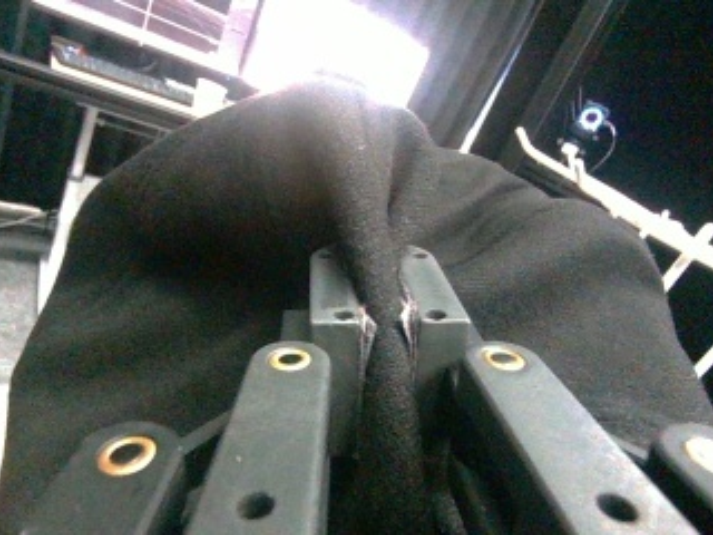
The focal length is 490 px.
lens-to-spot at pixel (435, 88) distance: 2.10 meters
3D dist the spot at pixel (596, 119) to the spot at pixel (290, 386): 1.52 meters
the spot at pixel (526, 473) range from camera: 0.06 meters
the spot at pixel (616, 83) z-depth: 1.35 meters
the spot at pixel (268, 63) depth estimate: 1.46 meters
depth of the spot at pixel (226, 59): 1.42 meters
depth of the spot at pixel (290, 386): 0.07 meters
